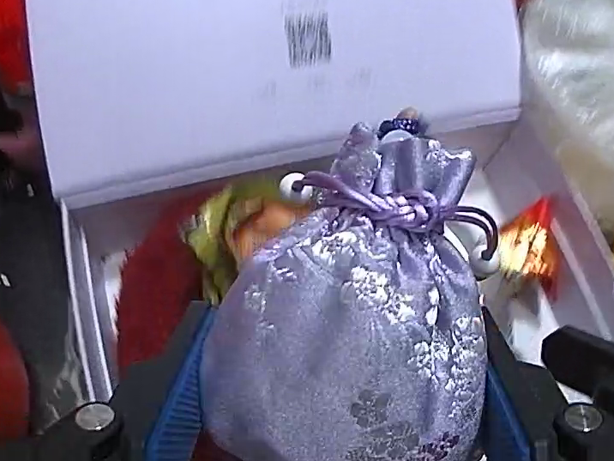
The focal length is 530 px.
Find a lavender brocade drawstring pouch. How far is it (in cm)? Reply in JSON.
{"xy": [346, 346], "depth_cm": 8.8}
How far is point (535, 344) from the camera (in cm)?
24.6
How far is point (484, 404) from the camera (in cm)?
9.2
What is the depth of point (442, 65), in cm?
23.2
